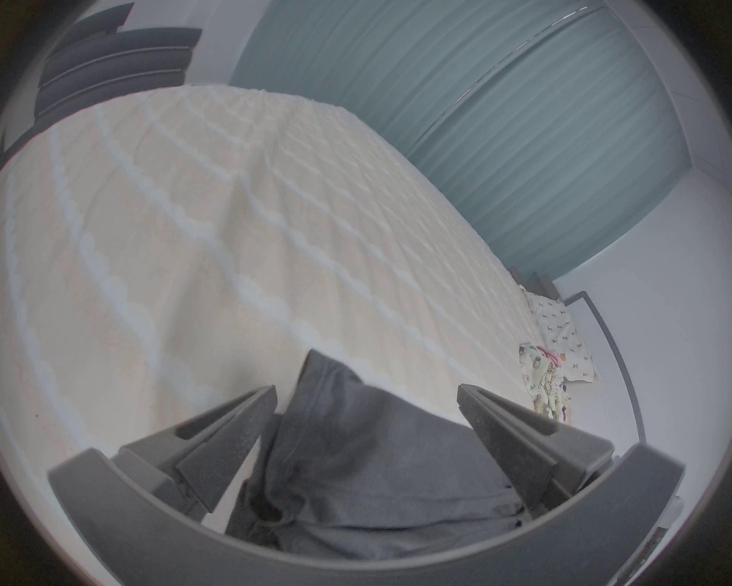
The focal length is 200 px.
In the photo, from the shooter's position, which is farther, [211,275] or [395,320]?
[395,320]

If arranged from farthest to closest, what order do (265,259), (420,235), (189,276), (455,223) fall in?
1. (455,223)
2. (420,235)
3. (265,259)
4. (189,276)

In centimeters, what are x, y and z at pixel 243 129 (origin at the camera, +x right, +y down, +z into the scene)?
(-19.1, -25.8, 22.3)

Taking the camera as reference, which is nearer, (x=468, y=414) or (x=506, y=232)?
(x=468, y=414)

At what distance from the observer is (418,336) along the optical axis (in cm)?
23.2

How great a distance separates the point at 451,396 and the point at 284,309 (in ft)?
0.703

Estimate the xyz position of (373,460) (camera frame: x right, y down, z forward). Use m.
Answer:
(0.006, 0.120, 0.116)

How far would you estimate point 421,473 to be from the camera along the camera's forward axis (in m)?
0.129

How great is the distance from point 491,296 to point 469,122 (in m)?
1.163

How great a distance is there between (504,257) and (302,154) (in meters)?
1.714

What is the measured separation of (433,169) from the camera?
1.169m

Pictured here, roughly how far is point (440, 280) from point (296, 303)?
27.3 centimetres

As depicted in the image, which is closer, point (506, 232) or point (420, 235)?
point (420, 235)

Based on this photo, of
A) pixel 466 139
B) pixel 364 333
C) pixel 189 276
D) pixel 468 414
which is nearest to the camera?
pixel 468 414

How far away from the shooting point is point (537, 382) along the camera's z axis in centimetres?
40.4

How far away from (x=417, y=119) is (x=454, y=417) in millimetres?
1494

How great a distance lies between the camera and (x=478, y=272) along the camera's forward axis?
0.566 m

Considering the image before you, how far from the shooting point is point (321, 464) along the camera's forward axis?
0.097 m

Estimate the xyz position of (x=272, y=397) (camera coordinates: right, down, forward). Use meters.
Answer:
(-0.047, 0.053, 0.088)

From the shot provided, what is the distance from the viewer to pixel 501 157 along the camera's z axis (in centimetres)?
96.7

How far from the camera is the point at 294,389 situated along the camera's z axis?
4.85 inches

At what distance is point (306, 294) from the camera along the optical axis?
0.547 ft

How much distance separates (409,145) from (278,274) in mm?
1401
